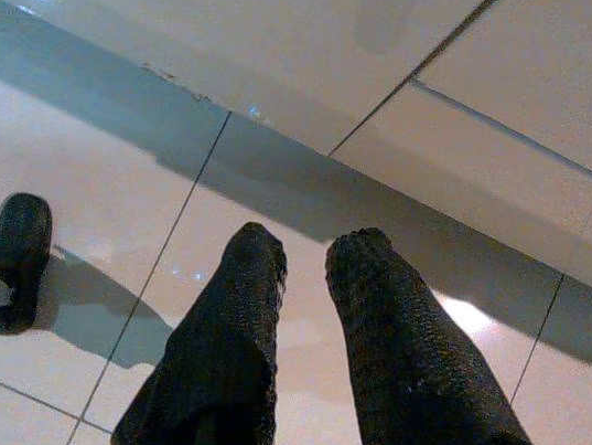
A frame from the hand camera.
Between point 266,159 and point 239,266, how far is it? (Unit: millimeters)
approx 592 mm
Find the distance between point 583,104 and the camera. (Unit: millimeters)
Close to 270 mm.
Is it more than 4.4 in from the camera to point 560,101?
yes
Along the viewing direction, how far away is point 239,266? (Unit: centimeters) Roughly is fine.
8 cm from the camera.
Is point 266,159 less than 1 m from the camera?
yes
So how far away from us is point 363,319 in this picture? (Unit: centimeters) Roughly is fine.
Somewhere near 8 cm.
